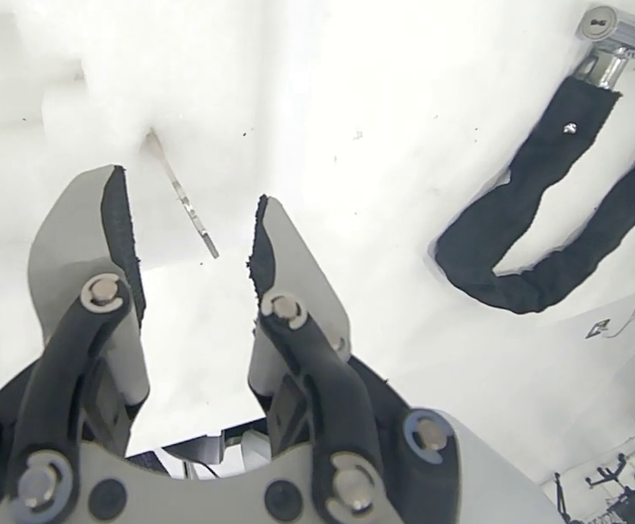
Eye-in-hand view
> How far off is the thin metal key near [186, 197] from whoever took this picture?
18.0 centimetres
> How far off is the keyhole near [604, 26] from whoever took this picture?
22.9 centimetres
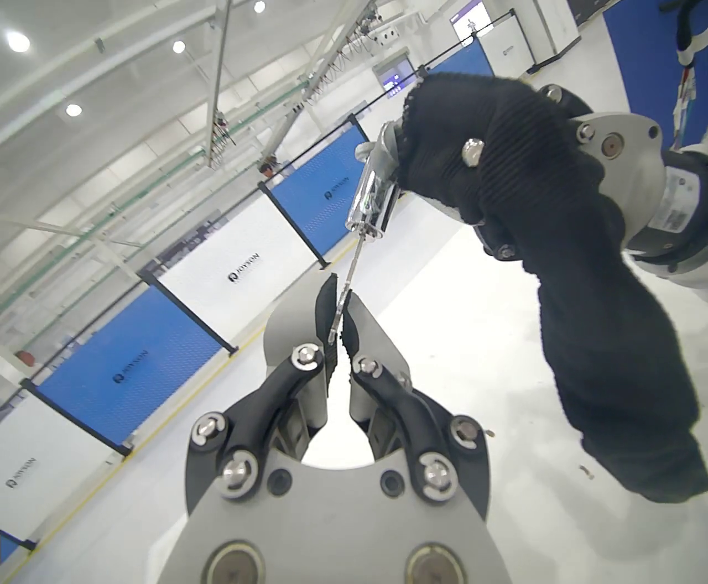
> How far off is the spot at pixel [171, 333] from whoever took this picture?
263.5 centimetres
> How far off is the spot at pixel [208, 407] from whoever took this picture?
219.7 centimetres
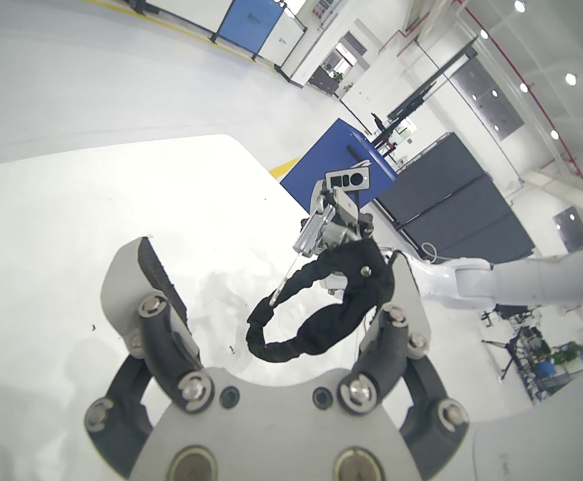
> How far off is the spot at pixel [391, 102] from whoever took this picture?
514.1 centimetres
> How far off is the spot at pixel [41, 280] from whoever took this picture?
21.6 centimetres
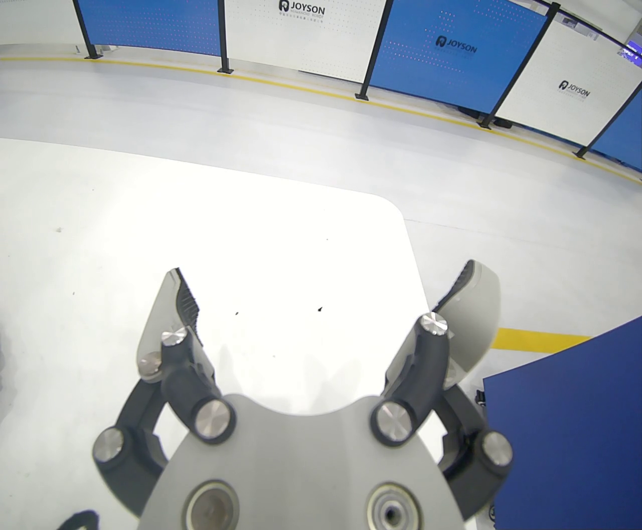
> How far off is the spot at pixel [317, 100] from whoever took this picture?
223.7 centimetres
> How far off is the spot at pixel [108, 23] from whoever took this picture?
208.8 centimetres
